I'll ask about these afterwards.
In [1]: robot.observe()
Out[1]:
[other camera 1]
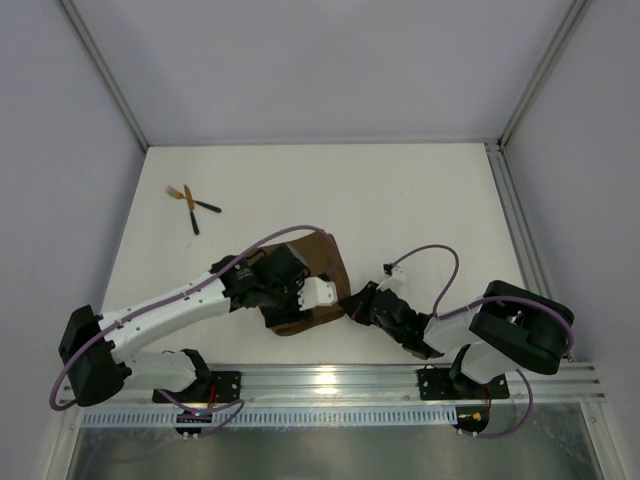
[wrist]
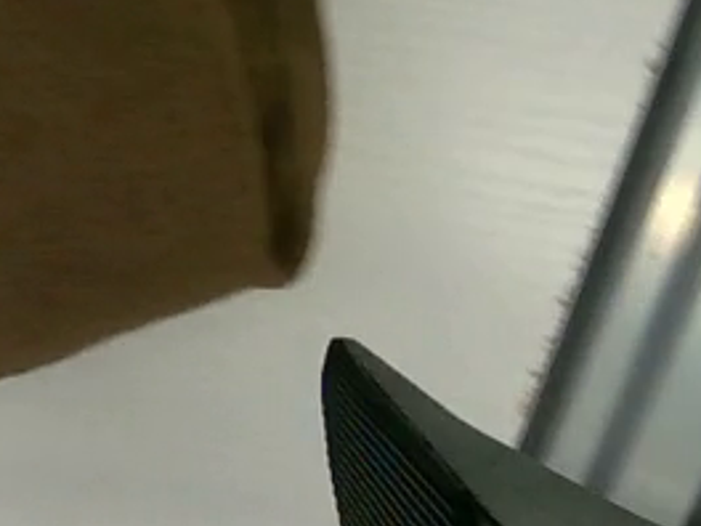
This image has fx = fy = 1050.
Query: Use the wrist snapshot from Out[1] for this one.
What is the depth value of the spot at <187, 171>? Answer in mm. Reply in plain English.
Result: 238 mm.
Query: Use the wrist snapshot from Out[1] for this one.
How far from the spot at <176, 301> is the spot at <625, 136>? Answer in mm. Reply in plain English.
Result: Roughly 112 mm in a straight line.
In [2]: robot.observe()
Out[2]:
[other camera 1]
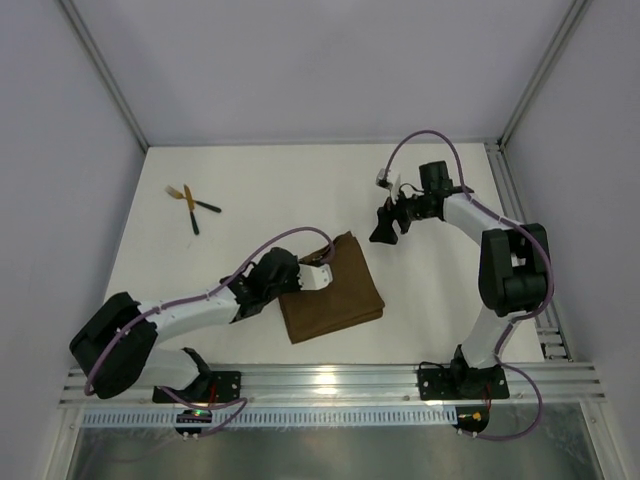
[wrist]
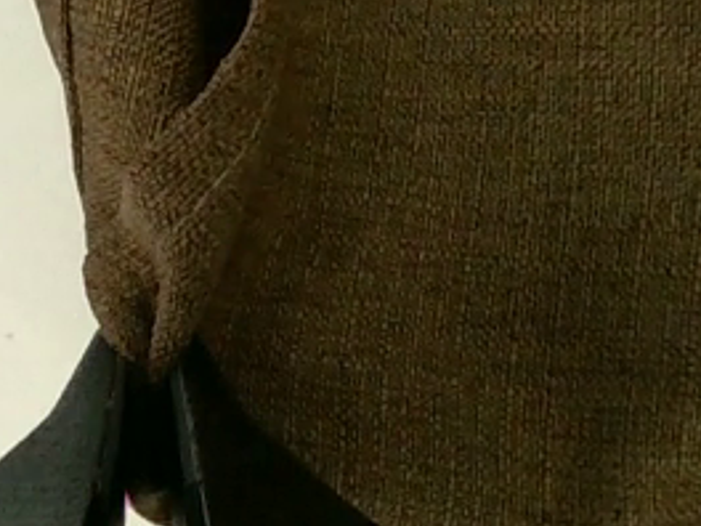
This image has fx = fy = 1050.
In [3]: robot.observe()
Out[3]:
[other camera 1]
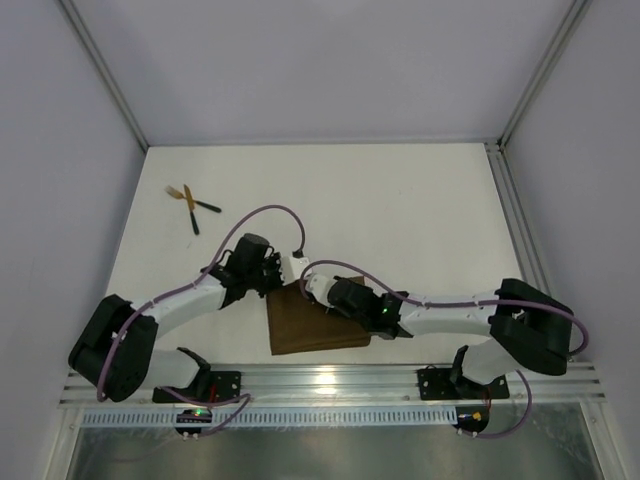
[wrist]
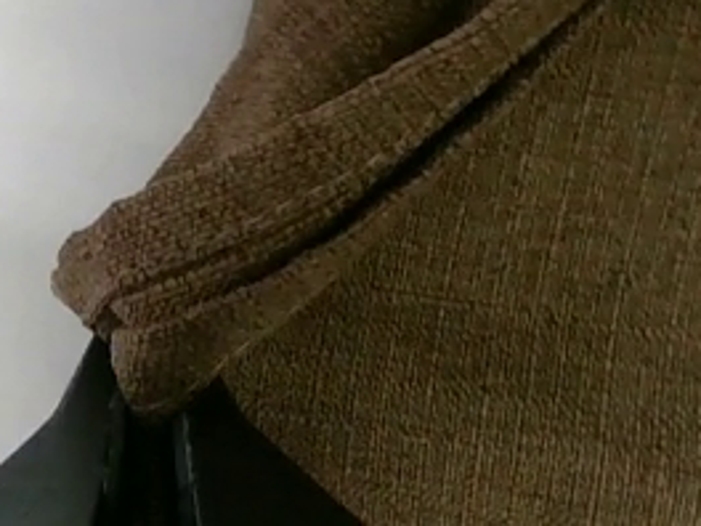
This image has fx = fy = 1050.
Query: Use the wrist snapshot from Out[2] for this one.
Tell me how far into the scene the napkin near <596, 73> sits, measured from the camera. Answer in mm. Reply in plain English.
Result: That's 151 mm.
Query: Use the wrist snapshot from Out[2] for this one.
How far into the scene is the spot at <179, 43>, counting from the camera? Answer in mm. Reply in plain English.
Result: It's 137 mm away.
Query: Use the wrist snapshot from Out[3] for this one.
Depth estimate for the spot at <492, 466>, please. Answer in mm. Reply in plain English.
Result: The spot at <492, 466> sits about 166 mm away.
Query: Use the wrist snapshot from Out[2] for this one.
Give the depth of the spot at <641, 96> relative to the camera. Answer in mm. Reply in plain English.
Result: About 150 mm.
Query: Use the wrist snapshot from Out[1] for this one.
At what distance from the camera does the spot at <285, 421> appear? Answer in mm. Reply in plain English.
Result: Depth: 284 mm.
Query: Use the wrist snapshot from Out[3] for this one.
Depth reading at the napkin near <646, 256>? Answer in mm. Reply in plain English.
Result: It's about 161 mm away.
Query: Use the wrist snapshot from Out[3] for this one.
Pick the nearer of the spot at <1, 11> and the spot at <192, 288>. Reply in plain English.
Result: The spot at <192, 288>, by the look of it.
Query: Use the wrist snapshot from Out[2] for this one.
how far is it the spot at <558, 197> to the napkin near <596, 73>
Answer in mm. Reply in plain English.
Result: Just about 18 mm.
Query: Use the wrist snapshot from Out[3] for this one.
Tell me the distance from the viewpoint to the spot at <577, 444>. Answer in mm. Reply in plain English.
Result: It's 166 mm away.
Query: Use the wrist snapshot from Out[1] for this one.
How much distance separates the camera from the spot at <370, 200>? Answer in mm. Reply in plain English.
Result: Maybe 255 mm.
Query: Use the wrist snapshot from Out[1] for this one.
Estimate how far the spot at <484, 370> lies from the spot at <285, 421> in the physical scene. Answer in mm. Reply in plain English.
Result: I get 54 mm.
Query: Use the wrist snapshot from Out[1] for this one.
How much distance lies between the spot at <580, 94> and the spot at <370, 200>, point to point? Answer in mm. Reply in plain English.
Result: Roughly 53 mm.
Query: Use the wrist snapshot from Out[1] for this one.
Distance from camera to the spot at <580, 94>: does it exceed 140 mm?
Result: Yes.
